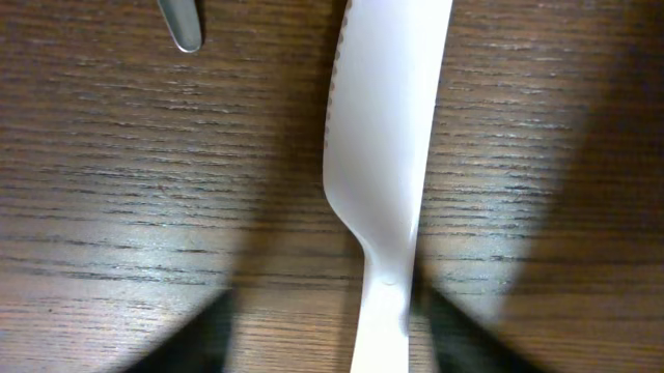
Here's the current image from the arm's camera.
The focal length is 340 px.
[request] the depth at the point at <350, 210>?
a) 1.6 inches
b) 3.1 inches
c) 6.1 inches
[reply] b) 3.1 inches
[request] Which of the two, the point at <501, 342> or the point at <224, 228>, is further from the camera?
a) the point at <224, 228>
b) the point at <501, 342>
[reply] a) the point at <224, 228>
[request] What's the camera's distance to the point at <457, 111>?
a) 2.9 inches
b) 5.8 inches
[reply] a) 2.9 inches
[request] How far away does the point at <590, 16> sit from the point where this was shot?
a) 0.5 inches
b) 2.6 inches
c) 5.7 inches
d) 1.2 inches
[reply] b) 2.6 inches
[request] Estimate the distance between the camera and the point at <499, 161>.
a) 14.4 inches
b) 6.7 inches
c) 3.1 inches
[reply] c) 3.1 inches
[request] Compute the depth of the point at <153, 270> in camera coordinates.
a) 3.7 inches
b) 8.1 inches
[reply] a) 3.7 inches
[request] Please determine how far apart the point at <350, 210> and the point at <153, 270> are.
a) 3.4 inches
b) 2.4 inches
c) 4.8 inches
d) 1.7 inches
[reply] b) 2.4 inches
